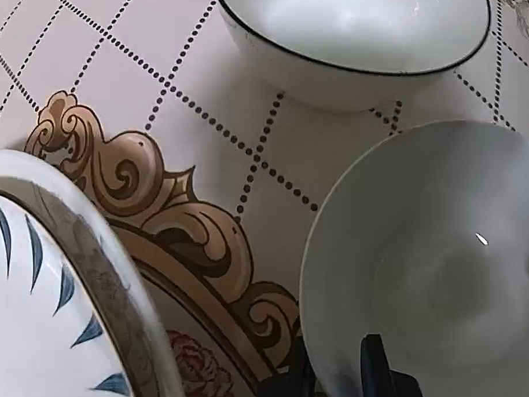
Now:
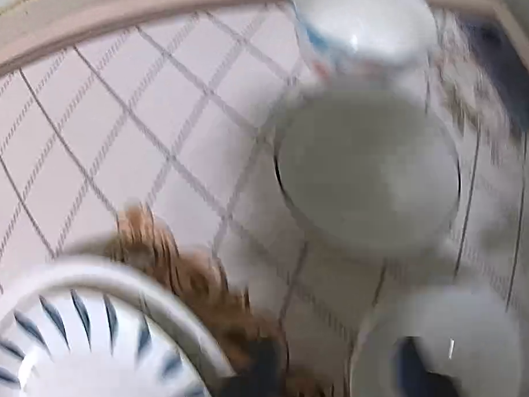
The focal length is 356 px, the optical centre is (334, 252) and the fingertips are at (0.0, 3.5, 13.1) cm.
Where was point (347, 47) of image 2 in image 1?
out of view
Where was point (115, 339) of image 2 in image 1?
[10, 254]
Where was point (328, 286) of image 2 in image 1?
[305, 157]
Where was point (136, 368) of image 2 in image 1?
[32, 291]
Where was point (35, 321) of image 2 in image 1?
out of view
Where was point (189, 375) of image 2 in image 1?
[80, 287]
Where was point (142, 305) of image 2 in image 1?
[36, 201]
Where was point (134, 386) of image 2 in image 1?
[35, 317]
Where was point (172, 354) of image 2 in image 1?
[60, 260]
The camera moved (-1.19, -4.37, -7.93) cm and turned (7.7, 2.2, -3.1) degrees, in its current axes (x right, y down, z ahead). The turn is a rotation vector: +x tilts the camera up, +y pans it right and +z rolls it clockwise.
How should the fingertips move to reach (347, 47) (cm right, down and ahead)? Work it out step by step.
Same point in image 1: out of view, so can't triangulate
Depth by eye ≈ 21.7 cm
Right of the camera ≈ 0.9 cm
Down from the camera ≈ -14.1 cm
Offset = (right, down, depth) − fingertips = (0.9, -14.1, 21.7) − (0.0, 3.5, 13.1) = (0.9, -17.6, 8.6) cm
Between the fingers? no
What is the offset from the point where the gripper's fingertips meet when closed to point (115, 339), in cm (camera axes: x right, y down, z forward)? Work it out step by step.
Same point in image 1: (10, 254)
Lens distortion: too large to triangulate
Depth by eye ≈ 17.9 cm
Right of the camera ≈ -13.2 cm
Down from the camera ≈ 5.2 cm
Offset = (right, down, depth) − fingertips = (-13.2, 5.2, 17.9) − (0.0, 3.5, 13.1) = (-13.2, 1.7, 4.8) cm
Between the fingers? no
